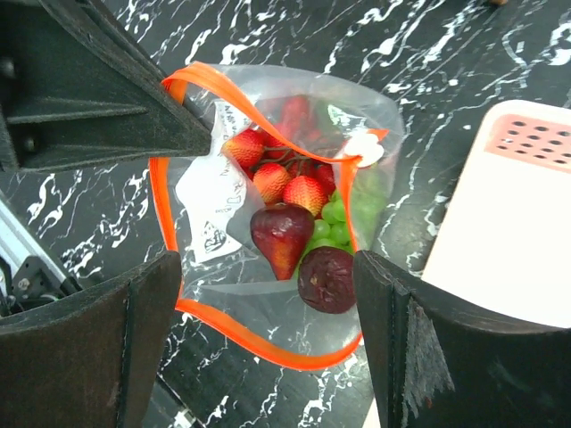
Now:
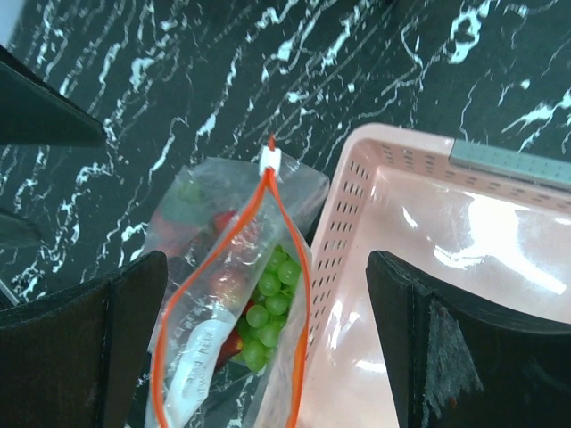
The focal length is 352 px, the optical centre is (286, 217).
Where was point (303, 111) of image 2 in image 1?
[404, 101]
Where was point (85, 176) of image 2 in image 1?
hidden
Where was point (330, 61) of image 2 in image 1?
[433, 58]
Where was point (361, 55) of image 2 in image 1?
[464, 54]
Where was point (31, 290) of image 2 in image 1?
[84, 265]
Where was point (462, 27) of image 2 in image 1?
[563, 35]
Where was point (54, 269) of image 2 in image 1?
[114, 244]
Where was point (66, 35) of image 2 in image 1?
[152, 18]
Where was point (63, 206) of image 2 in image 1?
[132, 181]
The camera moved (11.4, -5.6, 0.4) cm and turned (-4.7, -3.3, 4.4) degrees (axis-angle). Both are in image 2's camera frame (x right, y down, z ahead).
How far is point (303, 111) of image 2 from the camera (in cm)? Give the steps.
In image 1: (404, 101)
Lens distortion: small
Without the rotation = (404, 101) rotated by (4.7, 3.3, -4.4) degrees = (420, 55)
Parallax in x = 420 − 303 = 117 px
Pixels from centre = 420 − 286 = 134 px
Depth = (focal length × move right − pixels from centre × move ahead) / parallax = (352 × 11.4 − 134 × 0.4) / 117 = (4012.8 − 53.6) / 117 = 3959.2 / 117 = 33.8 cm
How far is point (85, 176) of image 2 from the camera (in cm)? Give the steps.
In image 1: hidden, so can't triangulate
Depth ≈ 44.4 cm
